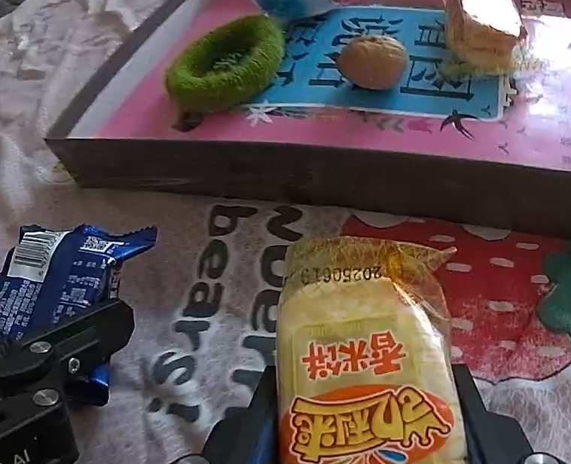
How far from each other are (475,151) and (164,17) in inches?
9.88

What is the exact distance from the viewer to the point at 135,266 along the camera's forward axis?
0.205 meters

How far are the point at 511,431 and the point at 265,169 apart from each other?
0.143m

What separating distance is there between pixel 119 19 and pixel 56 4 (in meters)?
0.191

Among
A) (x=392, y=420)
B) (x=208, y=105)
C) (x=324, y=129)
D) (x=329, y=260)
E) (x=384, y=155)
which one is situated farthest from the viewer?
(x=208, y=105)

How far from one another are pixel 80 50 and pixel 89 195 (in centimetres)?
20.9

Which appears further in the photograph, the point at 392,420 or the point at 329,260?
the point at 329,260

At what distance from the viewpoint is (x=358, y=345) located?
3.96 inches

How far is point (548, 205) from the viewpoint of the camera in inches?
5.91

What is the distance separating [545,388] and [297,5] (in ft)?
0.850

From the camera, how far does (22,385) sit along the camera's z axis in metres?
0.108

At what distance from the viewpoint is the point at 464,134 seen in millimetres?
200

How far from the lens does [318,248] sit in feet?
0.419

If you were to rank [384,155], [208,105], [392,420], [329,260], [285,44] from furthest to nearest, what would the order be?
[285,44], [208,105], [384,155], [329,260], [392,420]

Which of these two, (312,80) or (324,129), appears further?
(312,80)

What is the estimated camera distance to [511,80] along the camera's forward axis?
21.7 cm

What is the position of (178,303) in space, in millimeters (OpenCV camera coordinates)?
(-45, 29, 189)

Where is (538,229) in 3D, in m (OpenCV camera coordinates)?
(0.097, -0.002, 0.160)

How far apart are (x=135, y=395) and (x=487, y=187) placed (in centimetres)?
15.1

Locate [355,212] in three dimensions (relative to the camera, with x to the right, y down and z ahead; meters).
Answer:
(0.029, -0.008, 0.192)

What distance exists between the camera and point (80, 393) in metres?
0.149

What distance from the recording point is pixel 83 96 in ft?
0.860

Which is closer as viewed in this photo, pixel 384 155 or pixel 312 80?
pixel 384 155
